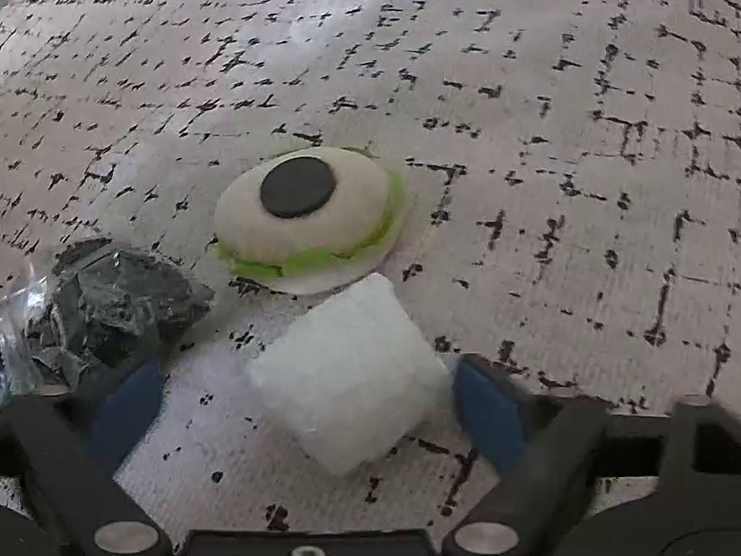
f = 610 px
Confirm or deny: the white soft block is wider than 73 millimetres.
no
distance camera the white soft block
148 millimetres
